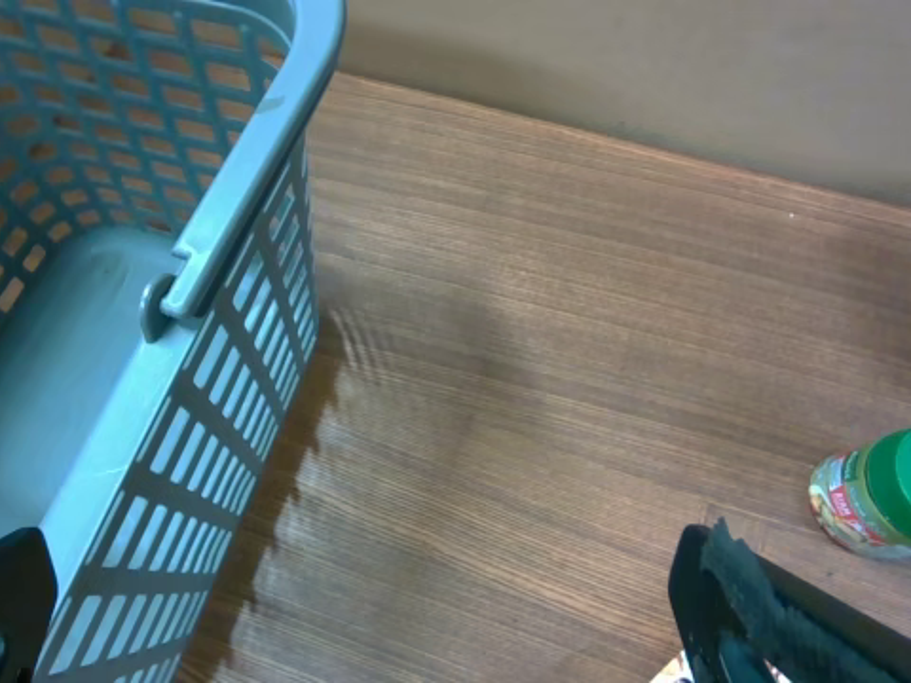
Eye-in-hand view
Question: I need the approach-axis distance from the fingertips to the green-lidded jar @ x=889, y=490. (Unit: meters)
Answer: approx. 0.193 meters

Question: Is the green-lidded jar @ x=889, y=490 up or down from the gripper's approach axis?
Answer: down

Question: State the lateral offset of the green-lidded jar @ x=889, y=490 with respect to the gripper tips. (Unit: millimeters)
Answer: right: 285 millimeters

